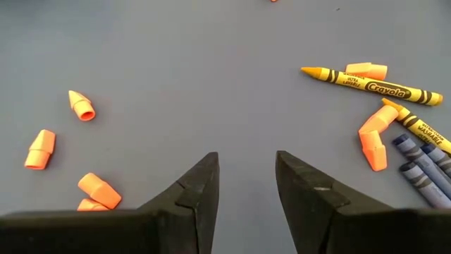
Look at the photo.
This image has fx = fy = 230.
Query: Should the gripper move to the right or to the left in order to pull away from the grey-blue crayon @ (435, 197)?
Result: Left.
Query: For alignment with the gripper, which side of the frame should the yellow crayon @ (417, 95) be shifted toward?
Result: Left.
